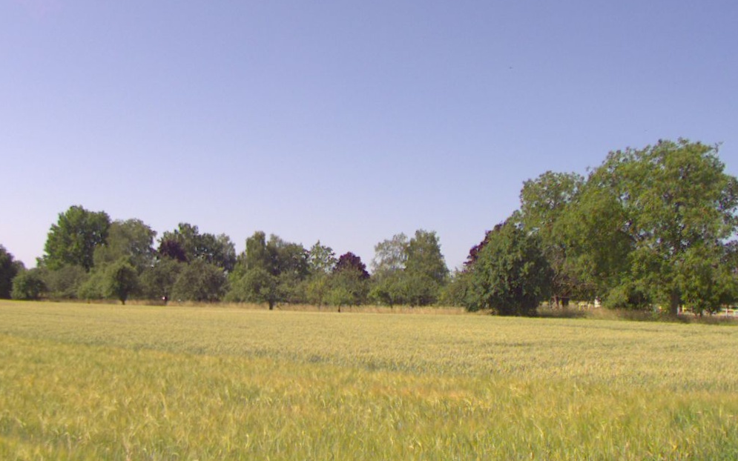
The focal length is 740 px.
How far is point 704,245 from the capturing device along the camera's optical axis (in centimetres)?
6067

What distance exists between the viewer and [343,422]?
9.25 metres

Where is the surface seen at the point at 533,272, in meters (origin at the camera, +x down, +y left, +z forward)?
(3.52, -13.69, 63.69)

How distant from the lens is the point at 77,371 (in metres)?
14.8

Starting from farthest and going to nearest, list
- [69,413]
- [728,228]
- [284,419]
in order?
[728,228] > [69,413] > [284,419]

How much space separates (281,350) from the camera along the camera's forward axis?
2097 cm

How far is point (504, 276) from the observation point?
63113mm

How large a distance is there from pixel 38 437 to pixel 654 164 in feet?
202

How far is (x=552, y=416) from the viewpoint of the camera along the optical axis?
873 cm

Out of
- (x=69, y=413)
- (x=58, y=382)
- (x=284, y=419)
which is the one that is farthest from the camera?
(x=58, y=382)

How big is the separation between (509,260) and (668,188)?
13.1m

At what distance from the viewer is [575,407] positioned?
9021mm

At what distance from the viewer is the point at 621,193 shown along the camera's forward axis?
6162 cm

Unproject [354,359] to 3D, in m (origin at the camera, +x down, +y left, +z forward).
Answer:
(3.19, 0.37, 18.67)

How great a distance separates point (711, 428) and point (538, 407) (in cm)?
285

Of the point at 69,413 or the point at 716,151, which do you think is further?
the point at 716,151

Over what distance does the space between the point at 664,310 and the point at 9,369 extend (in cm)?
5248

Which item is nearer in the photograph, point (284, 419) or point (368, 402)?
point (284, 419)

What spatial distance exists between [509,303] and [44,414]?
55.4 metres

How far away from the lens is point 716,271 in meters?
58.4

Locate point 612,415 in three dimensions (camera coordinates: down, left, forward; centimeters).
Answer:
(185, -249, 776)

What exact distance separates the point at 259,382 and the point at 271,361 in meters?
5.46

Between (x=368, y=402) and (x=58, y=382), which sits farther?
(x=58, y=382)
